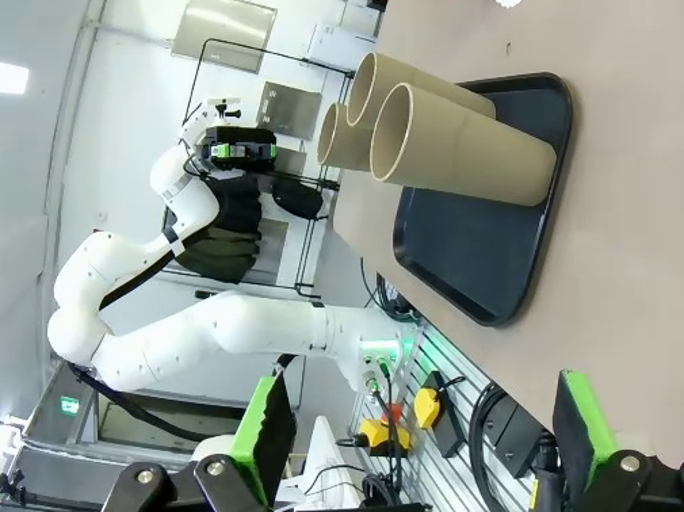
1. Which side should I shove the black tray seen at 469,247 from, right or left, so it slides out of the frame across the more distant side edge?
Right
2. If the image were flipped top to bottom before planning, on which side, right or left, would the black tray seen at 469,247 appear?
Right
